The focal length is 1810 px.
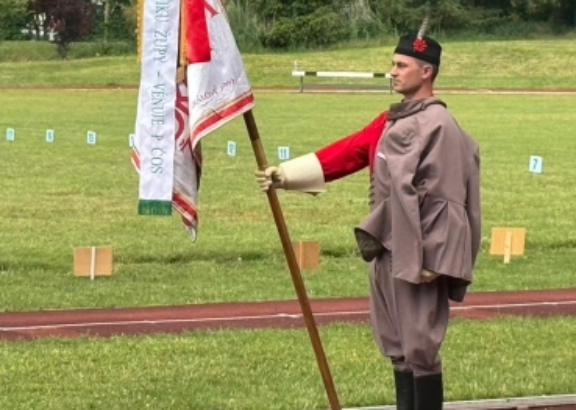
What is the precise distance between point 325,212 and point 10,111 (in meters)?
28.4

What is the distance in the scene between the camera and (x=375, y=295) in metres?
8.83

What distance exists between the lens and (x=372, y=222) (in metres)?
8.63

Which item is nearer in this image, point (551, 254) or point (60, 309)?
point (60, 309)

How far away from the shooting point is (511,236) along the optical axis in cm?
1941

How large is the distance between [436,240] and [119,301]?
8297 mm

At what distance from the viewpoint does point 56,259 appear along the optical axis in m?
19.9

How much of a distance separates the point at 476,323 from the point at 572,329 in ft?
2.84

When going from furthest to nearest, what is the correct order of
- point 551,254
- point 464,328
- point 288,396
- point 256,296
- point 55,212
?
point 55,212, point 551,254, point 256,296, point 464,328, point 288,396

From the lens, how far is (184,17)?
8.77 m

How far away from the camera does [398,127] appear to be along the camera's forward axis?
8579 mm

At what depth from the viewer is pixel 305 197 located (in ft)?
92.8

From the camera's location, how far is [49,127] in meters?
45.0

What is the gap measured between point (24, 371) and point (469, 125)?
108ft

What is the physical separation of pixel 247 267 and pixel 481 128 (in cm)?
2397

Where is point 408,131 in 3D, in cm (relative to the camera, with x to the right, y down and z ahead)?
(57, -35, 854)

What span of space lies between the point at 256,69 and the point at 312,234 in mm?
53623

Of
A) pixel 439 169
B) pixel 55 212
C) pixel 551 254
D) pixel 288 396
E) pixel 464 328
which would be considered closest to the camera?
pixel 439 169

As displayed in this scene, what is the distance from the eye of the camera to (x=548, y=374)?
11.7 m

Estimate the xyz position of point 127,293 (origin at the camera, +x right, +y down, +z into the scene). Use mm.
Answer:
(-1507, 834, 17026)

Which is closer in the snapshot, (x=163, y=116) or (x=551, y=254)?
(x=163, y=116)

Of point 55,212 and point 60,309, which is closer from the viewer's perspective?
point 60,309

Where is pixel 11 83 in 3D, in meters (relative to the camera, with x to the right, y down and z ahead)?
(-11.14, -4.91, 73.07)
